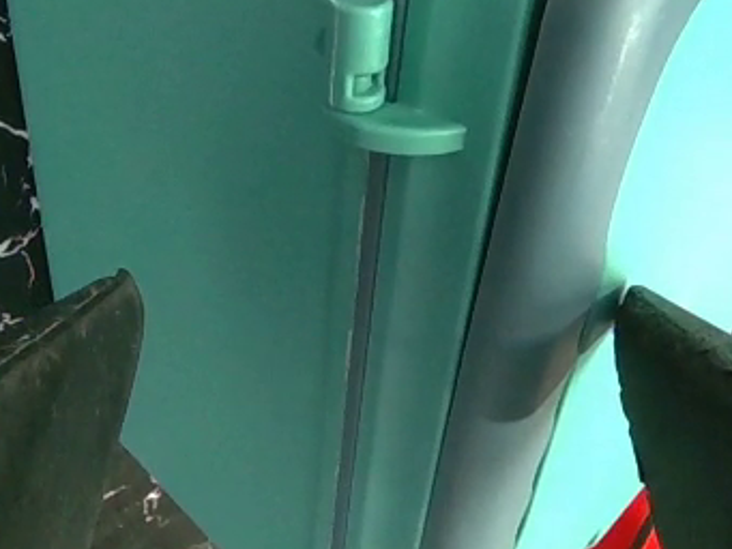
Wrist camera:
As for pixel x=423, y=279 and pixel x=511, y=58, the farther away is pixel x=423, y=279.
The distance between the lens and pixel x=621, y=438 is 0.20 m.
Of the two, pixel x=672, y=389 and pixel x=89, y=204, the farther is pixel x=89, y=204.
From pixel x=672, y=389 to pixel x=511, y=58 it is 0.05 m.
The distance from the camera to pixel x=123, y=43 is 0.16 m.
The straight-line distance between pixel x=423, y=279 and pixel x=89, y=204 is 0.11 m.
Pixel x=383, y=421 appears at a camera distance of 0.14 m.
